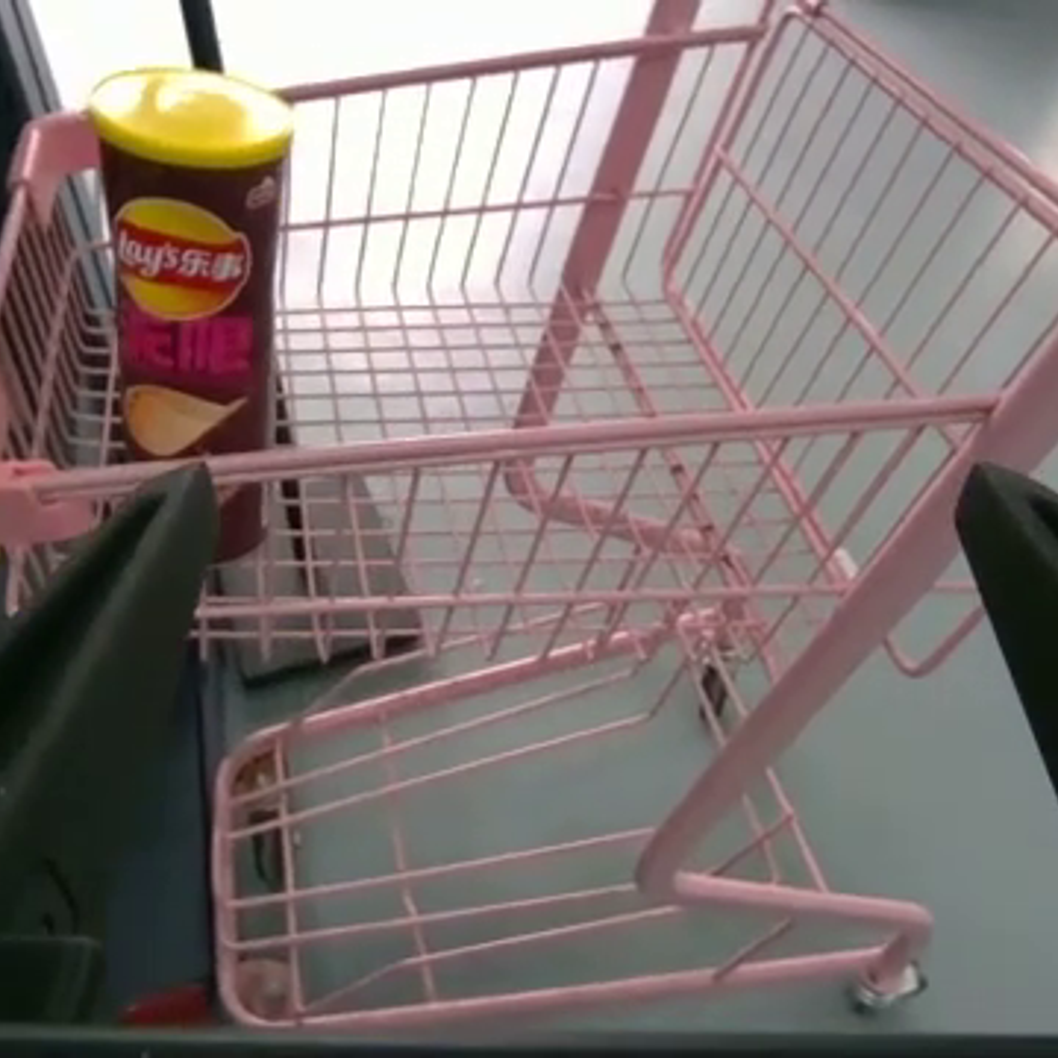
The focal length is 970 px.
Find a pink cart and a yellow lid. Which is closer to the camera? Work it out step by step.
Pink cart: pixel (894, 304), depth ≈ 184.4 cm
Yellow lid: pixel (195, 119), depth ≈ 32.7 cm
Comparison: 32.7 < 184.4
Answer: yellow lid
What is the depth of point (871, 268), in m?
1.92
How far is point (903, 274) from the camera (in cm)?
192.0
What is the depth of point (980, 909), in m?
0.98
